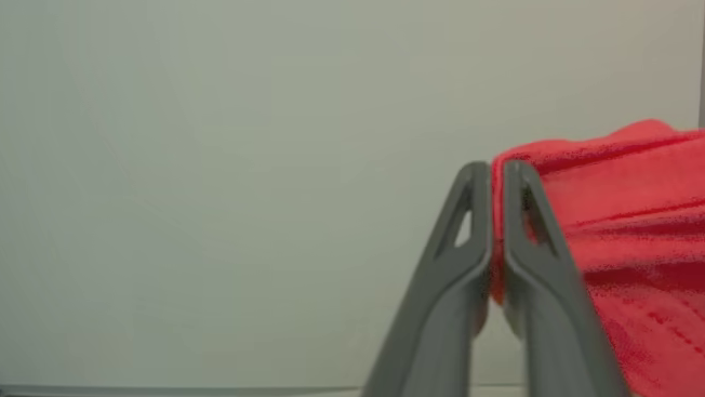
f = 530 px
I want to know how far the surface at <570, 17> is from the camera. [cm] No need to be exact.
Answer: 42
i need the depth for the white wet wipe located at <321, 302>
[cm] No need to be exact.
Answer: can't see any white wet wipe
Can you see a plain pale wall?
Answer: yes
